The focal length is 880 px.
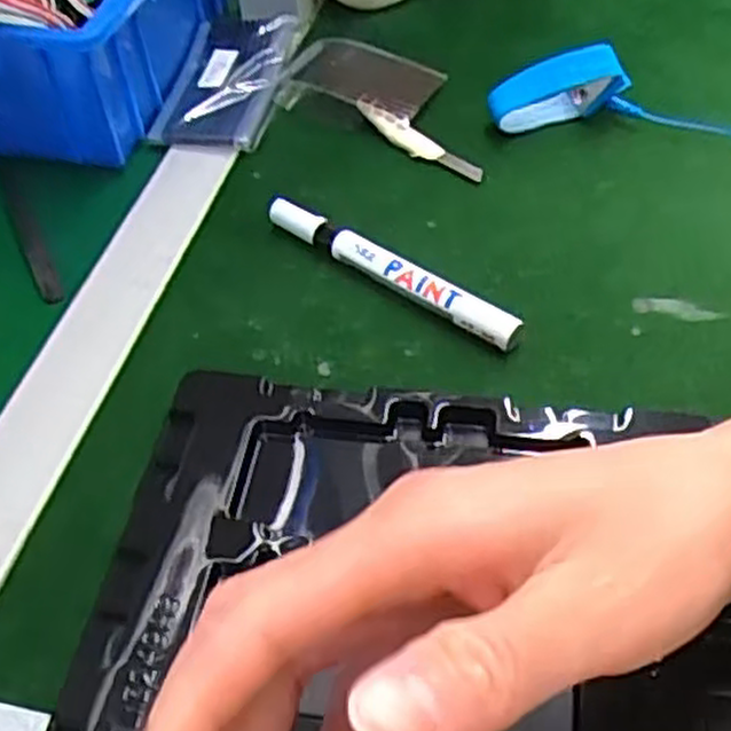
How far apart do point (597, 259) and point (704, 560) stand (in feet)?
0.830

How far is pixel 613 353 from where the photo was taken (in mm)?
383

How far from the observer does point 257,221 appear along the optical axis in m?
0.443

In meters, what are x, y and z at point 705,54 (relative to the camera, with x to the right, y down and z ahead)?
(0.205, -0.187, 0.522)

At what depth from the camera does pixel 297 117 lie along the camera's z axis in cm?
49.2

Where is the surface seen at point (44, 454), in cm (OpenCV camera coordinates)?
(-13.3, 3.7, 36.6)

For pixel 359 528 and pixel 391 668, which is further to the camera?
pixel 359 528

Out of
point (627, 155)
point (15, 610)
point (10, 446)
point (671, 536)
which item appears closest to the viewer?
point (671, 536)

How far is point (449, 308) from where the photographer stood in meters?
0.388

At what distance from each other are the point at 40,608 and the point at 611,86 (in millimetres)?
377

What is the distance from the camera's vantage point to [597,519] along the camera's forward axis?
184 mm

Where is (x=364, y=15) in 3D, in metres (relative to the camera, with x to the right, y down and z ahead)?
(0.000, -0.226, 0.562)

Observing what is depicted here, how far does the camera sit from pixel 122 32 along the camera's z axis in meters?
0.451

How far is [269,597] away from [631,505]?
7.9 centimetres

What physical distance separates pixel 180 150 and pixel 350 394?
0.648 ft

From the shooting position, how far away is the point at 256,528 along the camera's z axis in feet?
1.047

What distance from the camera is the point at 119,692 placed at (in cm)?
29.1

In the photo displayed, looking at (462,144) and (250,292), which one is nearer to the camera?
(250,292)

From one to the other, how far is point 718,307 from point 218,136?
0.905 feet

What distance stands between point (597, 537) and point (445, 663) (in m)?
0.042

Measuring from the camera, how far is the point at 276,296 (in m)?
0.412

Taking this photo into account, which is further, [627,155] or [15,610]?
[627,155]

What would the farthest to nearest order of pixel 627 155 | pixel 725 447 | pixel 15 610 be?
pixel 627 155
pixel 15 610
pixel 725 447
